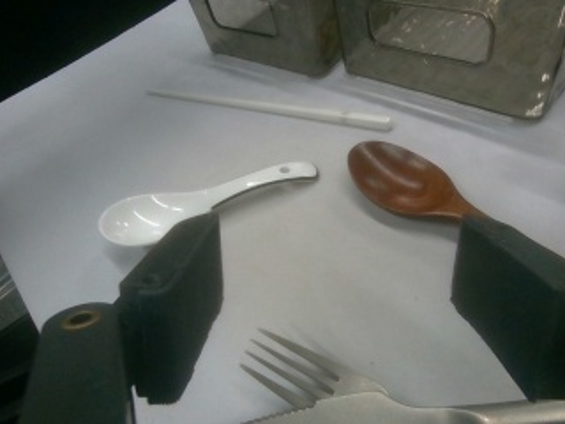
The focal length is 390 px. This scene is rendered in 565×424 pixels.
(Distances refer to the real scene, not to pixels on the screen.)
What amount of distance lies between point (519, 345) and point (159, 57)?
433 millimetres

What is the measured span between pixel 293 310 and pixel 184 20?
1.352 feet

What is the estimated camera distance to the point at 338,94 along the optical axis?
0.29m

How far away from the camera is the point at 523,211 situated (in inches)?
7.36

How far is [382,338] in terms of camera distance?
0.549 feet

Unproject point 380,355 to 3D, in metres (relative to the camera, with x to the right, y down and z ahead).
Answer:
(0.042, 0.062, 0.163)

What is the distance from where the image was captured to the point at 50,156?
1.132 ft

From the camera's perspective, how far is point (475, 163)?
214 millimetres

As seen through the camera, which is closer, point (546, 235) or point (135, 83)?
point (546, 235)

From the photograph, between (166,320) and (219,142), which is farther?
(219,142)

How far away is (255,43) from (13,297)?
1.27 meters

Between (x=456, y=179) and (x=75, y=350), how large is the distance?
0.667ft

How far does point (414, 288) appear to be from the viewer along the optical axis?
17.8 centimetres

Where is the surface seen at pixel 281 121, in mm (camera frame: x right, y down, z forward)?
(0, -68, 289)

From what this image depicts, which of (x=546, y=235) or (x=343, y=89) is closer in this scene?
(x=546, y=235)

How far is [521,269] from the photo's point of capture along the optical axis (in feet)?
0.23

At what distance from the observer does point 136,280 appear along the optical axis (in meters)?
0.07

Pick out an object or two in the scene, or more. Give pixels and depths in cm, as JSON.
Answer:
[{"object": "fork", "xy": [309, 375], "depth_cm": 16.5}]
